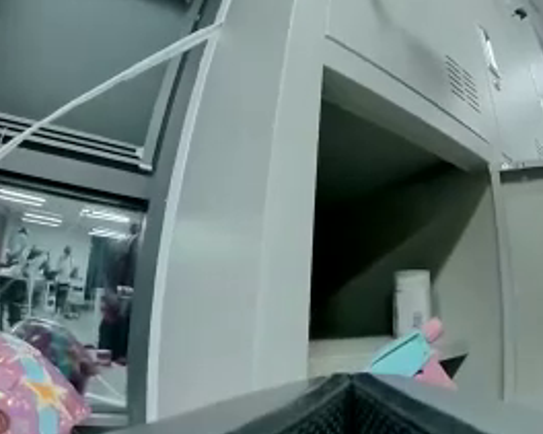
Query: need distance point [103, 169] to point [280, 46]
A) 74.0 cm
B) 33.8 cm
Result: A
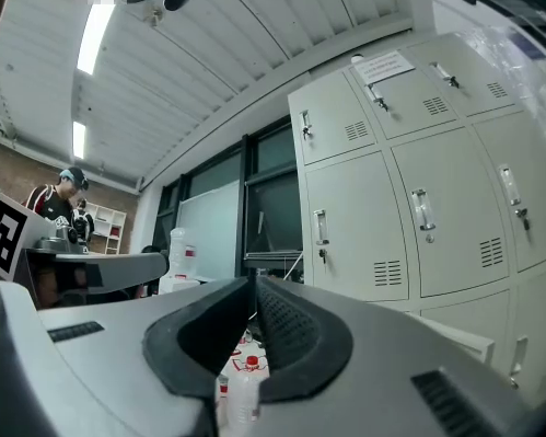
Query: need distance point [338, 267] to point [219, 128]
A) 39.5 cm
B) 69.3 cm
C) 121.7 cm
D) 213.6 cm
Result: D
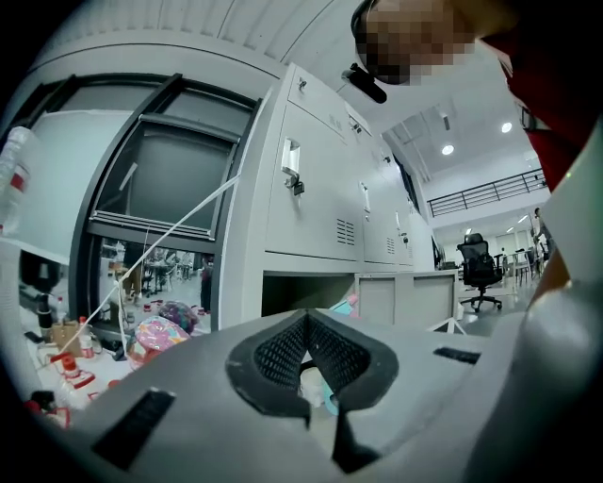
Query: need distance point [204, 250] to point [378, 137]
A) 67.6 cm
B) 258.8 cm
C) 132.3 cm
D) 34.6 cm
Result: C
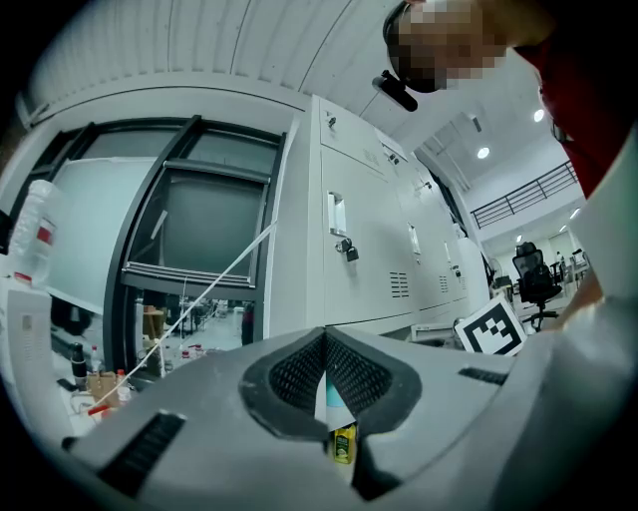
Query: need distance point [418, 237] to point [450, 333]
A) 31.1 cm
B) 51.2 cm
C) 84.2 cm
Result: A
